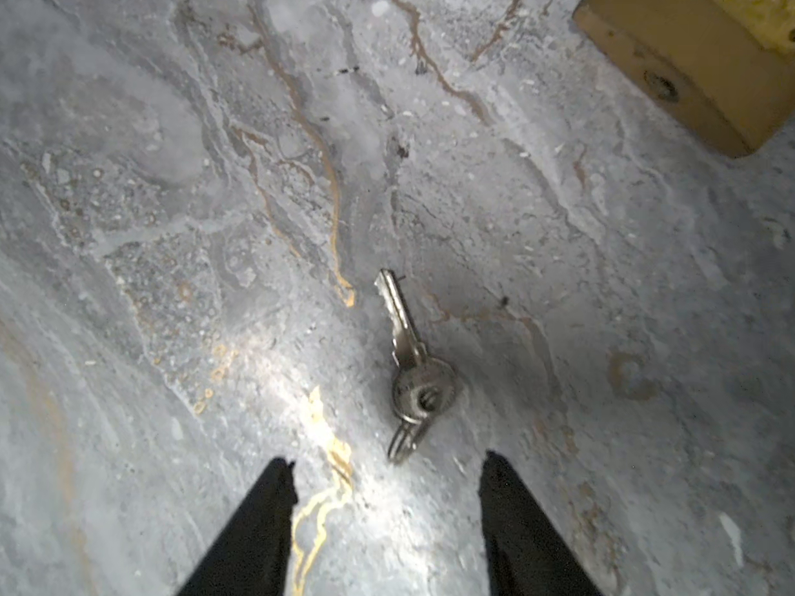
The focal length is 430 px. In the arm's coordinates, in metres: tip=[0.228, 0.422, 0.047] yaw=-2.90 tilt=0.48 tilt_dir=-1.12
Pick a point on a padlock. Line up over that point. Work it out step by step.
Padlock: pixel (734, 2)
Where the gripper would land: (395, 413)
Gap right in the image ≈ 0.084 m
Gap up in the image ≈ 0.103 m
Image right, in the arm's axes = (cos(yaw), sin(yaw)) = (cos(-2.90), sin(-2.90)) = (-0.971, -0.239)
Image up, in the arm's axes = (-sin(yaw), cos(yaw)) = (0.239, -0.971)
Move = gap right × image right + gap up × image up = 0.084 × (-0.971, -0.239) + 0.103 × (0.239, -0.971) = (-0.057, -0.120) m
New position = tip + move = (0.228, 0.422) + (-0.057, -0.120) = (0.171, 0.302) m
Length of the move = √((-0.057)² + (-0.120)²) = 0.133 m
Already lined up (within 0.02 m)? 0.133 ≥ 0.02, so no
